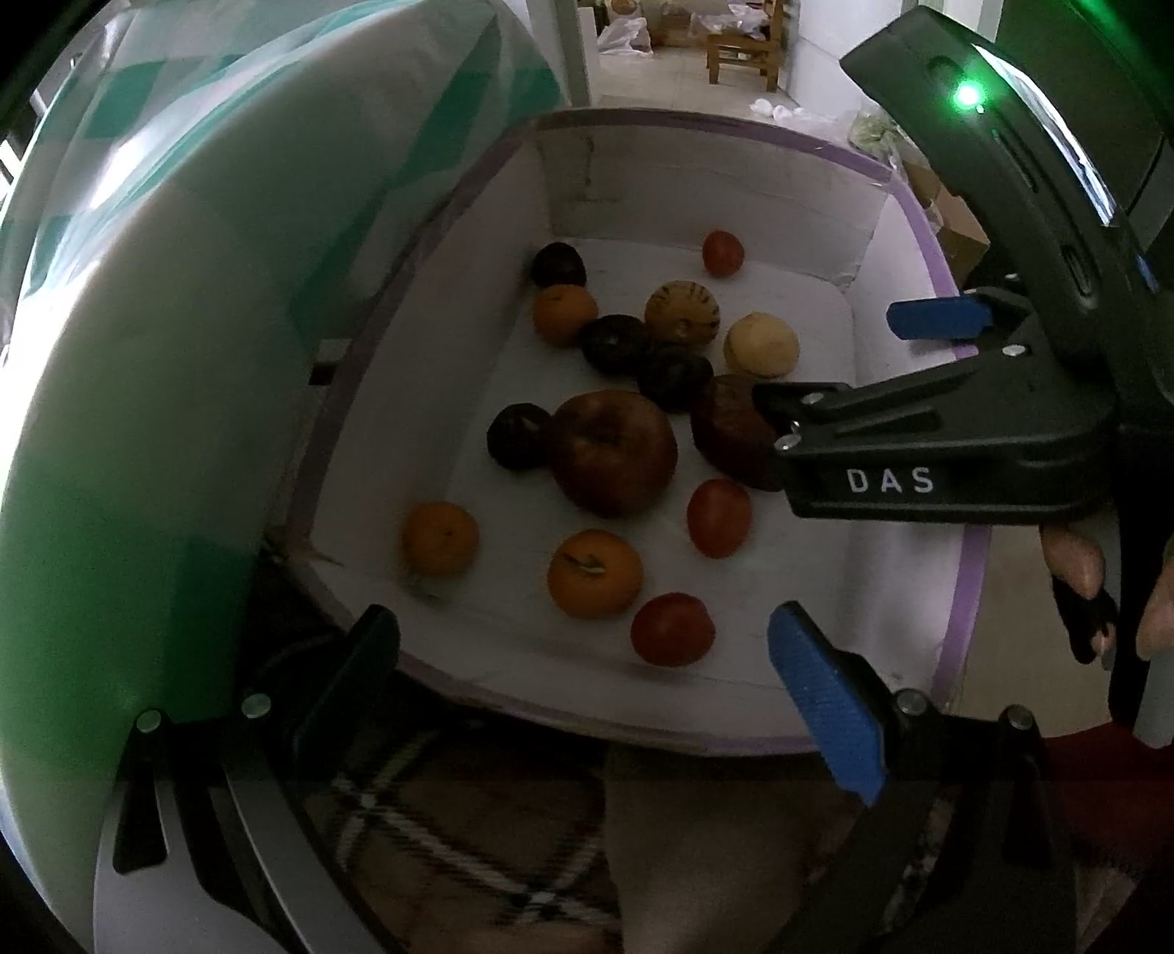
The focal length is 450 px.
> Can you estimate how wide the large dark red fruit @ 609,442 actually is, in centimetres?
I'd put it at 6.2 cm.
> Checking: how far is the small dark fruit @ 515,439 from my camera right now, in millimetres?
Its depth is about 246 mm.
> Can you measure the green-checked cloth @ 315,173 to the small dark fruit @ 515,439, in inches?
Straight line: 7.1 in.
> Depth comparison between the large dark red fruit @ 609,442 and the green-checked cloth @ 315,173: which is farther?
The large dark red fruit is deeper.
